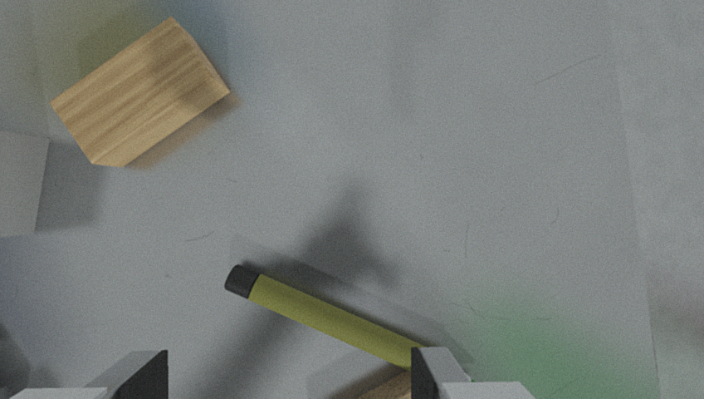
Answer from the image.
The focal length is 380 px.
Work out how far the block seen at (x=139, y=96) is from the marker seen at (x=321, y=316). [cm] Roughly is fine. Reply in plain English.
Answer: Roughly 13 centimeters.
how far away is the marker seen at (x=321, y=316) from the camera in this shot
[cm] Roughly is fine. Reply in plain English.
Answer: It's 19 centimeters away.
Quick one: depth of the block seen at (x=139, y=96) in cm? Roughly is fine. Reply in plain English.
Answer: It's about 18 centimeters away.
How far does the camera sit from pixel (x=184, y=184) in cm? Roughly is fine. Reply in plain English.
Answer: 20 centimeters, roughly.
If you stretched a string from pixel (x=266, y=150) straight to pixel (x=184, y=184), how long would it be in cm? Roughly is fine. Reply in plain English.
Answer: Estimated: 5 centimeters.
